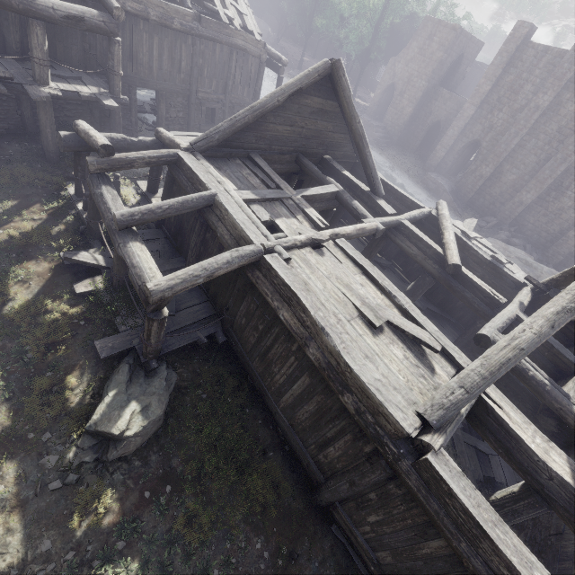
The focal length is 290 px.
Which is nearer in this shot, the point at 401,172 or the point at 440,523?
the point at 440,523

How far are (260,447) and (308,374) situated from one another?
8.14 feet

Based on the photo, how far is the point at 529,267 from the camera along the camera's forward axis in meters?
19.8

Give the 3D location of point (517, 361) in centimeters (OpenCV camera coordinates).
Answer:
(405, 130, 506)

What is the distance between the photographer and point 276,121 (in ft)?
32.1

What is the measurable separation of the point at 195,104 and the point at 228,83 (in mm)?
2427

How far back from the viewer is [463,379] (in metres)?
5.03

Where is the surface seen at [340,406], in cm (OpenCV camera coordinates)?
(104, 235, 568)

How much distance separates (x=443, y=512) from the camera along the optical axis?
4406 mm

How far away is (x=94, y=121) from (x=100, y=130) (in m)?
0.43

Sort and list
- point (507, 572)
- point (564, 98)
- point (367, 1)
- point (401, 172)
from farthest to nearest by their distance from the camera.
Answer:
point (367, 1), point (401, 172), point (564, 98), point (507, 572)

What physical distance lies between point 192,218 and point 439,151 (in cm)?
3087

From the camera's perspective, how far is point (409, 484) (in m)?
4.71

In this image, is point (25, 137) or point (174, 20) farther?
point (174, 20)

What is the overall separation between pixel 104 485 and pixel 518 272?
1479cm

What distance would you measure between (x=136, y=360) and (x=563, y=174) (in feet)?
106

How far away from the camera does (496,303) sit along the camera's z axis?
8906 mm

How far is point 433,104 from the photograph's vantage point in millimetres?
30594

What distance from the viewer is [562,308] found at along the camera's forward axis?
206 inches

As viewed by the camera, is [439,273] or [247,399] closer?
[247,399]

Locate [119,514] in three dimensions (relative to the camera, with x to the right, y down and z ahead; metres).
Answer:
(-3.19, 4.32, 5.47)

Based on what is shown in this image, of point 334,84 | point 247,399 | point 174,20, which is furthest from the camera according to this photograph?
point 174,20

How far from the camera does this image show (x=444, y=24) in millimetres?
27375
